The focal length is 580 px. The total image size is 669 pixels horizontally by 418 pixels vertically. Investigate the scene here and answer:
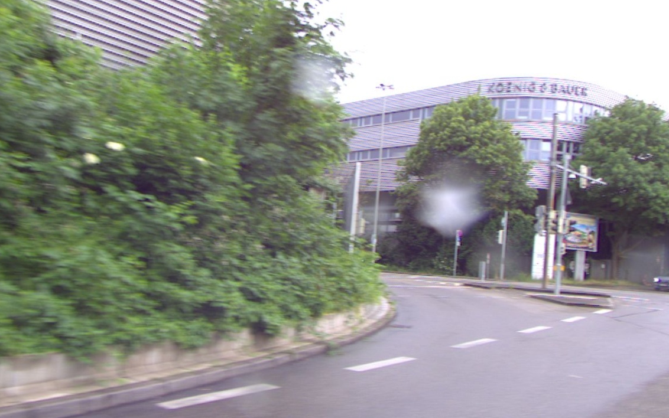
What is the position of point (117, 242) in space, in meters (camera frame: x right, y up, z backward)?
(-2.74, -0.40, -7.08)

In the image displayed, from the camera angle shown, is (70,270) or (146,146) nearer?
(70,270)

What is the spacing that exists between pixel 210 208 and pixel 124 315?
3.31 metres

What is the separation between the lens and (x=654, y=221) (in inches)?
2251

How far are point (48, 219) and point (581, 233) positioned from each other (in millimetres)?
50928

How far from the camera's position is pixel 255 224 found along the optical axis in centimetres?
1060

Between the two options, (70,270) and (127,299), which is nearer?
(70,270)

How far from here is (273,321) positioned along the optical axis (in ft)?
27.4

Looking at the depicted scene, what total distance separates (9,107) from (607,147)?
1915 inches

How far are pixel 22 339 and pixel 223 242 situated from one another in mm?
3917

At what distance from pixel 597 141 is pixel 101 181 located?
49.0m

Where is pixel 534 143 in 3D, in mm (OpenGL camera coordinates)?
(17417, 5404, -54676)

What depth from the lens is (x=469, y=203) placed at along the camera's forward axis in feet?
160

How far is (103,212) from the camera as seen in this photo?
25.1 ft

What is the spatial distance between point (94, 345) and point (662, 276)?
50104 mm

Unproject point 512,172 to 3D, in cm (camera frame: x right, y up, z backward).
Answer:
(1378, 269, -4838)

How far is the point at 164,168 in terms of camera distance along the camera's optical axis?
27.4 ft

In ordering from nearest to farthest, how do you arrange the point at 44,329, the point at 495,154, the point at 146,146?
the point at 44,329 → the point at 146,146 → the point at 495,154

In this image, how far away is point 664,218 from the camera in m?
49.3

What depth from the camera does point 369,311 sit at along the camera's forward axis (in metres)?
13.3

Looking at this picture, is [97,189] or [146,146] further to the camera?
[146,146]

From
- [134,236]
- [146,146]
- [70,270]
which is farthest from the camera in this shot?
[146,146]

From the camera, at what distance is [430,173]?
50827 millimetres
